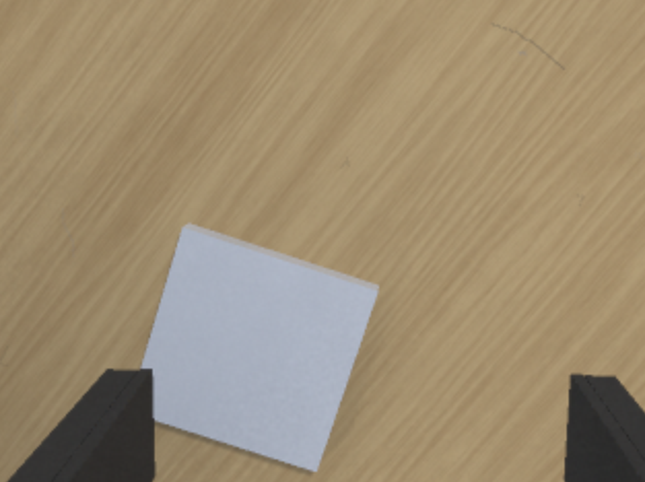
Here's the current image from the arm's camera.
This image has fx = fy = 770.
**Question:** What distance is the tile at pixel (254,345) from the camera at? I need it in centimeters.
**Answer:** 26.2 cm, roughly.

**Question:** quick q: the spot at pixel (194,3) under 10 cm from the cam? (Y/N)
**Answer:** N.

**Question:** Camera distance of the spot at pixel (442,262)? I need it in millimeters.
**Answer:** Approximately 257 mm.

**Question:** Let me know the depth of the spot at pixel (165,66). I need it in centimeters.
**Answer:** I'd estimate 25.3 cm.

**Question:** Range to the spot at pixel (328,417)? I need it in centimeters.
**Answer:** Its depth is about 26.5 cm.

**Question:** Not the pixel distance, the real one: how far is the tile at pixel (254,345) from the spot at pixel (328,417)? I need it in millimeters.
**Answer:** 35 mm or so.

